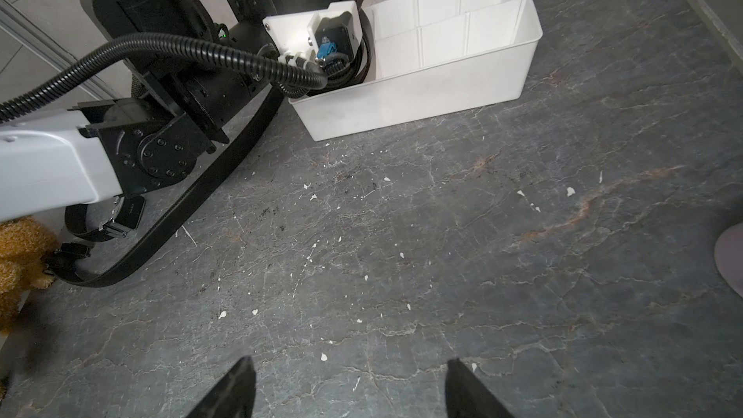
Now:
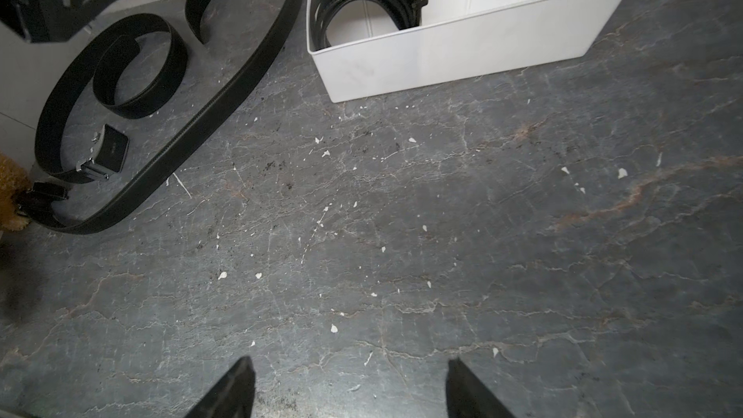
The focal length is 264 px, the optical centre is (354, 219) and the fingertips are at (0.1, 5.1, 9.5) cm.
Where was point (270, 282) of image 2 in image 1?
[265, 317]
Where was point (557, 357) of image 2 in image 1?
[532, 367]
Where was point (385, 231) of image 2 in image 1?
[367, 261]
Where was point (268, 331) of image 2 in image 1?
[263, 364]
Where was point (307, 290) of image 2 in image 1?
[299, 322]
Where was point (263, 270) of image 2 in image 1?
[259, 306]
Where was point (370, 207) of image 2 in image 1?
[352, 241]
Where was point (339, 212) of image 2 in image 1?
[325, 247]
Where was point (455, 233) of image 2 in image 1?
[429, 257]
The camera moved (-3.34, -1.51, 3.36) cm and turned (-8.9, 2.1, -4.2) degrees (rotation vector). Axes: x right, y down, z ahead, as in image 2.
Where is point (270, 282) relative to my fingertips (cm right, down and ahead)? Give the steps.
Same point in image 1: (265, 317)
Lens distortion: small
Without the rotation = (265, 317) rotated by (8.9, -2.1, 4.2) degrees = (253, 267)
Shift in x = 253 - 270 = -17 px
Pixels from centre = 253 - 354 = -101 px
Depth = (focal length × move right - pixels from centre × move ahead) / shift = (264 × (-3.34) - (-101) × 3.36) / (-17) = (-881.76 - (-339.36)) / (-17) = -542.4 / (-17) = 31.9 cm
Right of the camera ≈ -10.1 cm
Down from the camera ≈ 7.0 cm
Offset = (right, down, depth) - fingertips = (-10.1, 7.0, 31.9) - (0.1, 5.1, 9.5) = (-10.2, 1.9, 22.4) cm
Would the fingertips close on that exact spot? no
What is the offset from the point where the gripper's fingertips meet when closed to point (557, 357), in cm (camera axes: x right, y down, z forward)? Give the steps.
Same point in image 1: (532, 367)
Lens distortion: small
Without the rotation = (532, 367) rotated by (8.9, -2.1, 4.2) degrees = (497, 325)
Shift in x = 497 - 557 = -60 px
Pixels from centre = 497 - 354 = 143 px
Depth = (focal length × move right - pixels from centre × move ahead) / shift = (264 × (-3.34) - 143 × 3.36) / (-60) = (-881.76 - 480.48) / (-60) = -1362.24 / (-60) = 22.7 cm
Right of the camera ≈ 17.5 cm
Down from the camera ≈ 11.0 cm
Offset = (right, down, depth) - fingertips = (17.5, 11.0, 22.7) - (0.1, 5.1, 9.5) = (17.4, 5.9, 13.2) cm
Would the fingertips close on that exact spot? no
